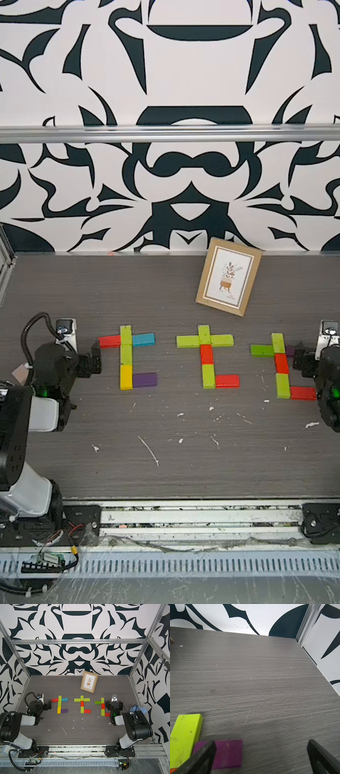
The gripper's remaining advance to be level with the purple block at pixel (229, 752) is 13 millimeters.
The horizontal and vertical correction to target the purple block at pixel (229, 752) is 44 millimeters to the left and 34 millimeters down.
